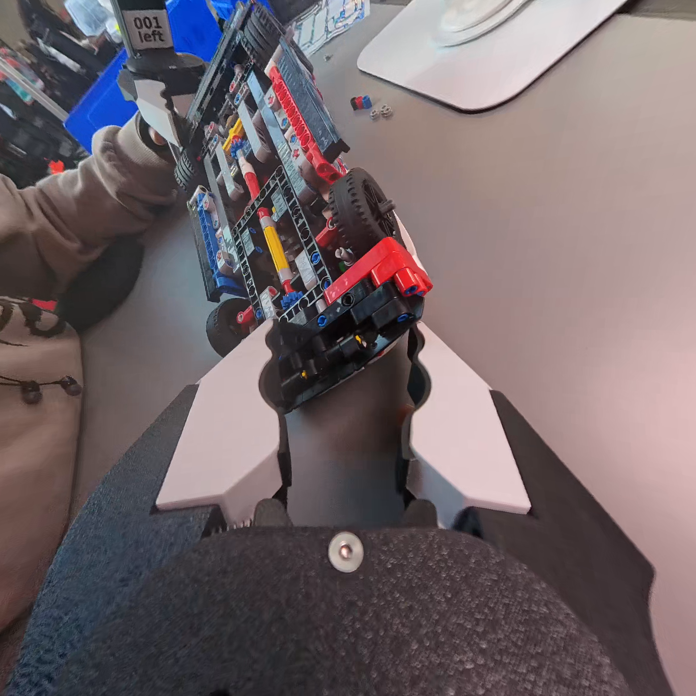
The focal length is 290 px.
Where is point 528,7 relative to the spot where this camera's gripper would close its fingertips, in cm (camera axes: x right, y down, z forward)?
(14.0, -25.0, 7.4)

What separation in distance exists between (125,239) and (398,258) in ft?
1.577

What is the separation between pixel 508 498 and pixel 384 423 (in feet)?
0.326

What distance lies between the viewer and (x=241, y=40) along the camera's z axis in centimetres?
18.0

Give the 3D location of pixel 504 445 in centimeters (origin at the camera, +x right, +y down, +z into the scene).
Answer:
(3.9, 2.4, 7.3)

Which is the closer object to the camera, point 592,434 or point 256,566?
point 256,566

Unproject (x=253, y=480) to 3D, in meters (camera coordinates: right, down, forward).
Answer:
(-0.021, 0.030, 0.066)

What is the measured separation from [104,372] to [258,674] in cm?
39.0

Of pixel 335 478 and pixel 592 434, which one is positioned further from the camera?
pixel 335 478

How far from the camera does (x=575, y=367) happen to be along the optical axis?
130 millimetres

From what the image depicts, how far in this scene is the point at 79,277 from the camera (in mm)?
438

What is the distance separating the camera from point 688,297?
121 millimetres

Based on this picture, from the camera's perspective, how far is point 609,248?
141 mm

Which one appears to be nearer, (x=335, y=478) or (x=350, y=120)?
(x=335, y=478)

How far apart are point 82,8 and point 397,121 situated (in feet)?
10.411

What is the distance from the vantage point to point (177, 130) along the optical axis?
239 millimetres

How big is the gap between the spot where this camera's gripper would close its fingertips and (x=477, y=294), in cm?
7.5

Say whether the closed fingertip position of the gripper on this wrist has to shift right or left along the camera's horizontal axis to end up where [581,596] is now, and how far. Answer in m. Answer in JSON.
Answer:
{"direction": "right", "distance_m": 0.038}

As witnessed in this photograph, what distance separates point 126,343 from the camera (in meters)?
0.330

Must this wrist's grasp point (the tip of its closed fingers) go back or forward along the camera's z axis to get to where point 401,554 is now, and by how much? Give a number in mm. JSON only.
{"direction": "back", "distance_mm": 103}

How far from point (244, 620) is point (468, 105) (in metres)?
0.300

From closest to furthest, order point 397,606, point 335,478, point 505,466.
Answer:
point 397,606 < point 505,466 < point 335,478

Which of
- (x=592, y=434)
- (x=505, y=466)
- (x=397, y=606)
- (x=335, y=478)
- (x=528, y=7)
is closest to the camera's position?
(x=397, y=606)

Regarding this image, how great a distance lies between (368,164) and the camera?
25.3cm

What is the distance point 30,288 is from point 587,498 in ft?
2.030

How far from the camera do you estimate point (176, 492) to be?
0.204 feet

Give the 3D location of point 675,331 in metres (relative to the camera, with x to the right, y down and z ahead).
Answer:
(0.133, -0.007, 0.119)
